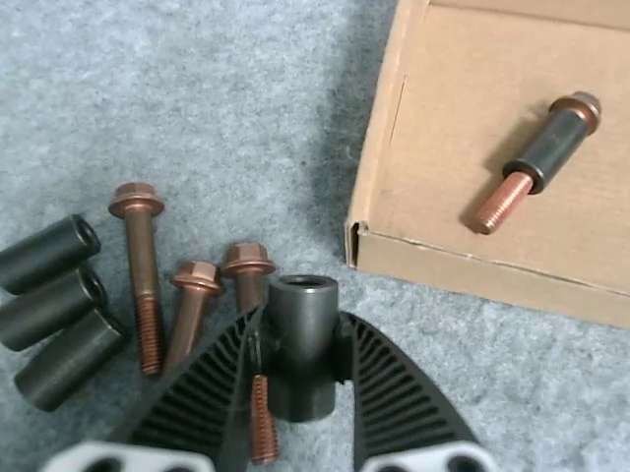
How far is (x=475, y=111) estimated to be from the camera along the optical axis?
19.7 centimetres

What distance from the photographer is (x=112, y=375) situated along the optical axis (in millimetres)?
158

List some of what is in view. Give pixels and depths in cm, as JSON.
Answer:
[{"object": "cardboard box", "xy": [413, 147], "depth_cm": 19.0}, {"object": "black sleeve", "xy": [299, 334], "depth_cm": 11.6}]

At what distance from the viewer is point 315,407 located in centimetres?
11.8

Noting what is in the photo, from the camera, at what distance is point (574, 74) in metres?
0.204

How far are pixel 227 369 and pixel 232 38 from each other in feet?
0.589

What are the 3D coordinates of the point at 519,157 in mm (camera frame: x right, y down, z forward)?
(73, -30, 170)

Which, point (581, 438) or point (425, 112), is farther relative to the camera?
point (425, 112)

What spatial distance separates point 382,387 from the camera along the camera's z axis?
9.2cm

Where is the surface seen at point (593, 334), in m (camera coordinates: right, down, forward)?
(0.094, 0.035, 0.157)

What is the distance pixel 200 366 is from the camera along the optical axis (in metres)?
0.096

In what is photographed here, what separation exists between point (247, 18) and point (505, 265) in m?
0.179

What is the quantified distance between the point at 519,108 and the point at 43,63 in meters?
0.228

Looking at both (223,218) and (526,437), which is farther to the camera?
(223,218)

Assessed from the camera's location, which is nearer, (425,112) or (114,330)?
(114,330)

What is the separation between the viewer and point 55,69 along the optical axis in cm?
21.8

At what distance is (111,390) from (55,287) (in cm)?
4.1

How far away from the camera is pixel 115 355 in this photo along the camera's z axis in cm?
16.0
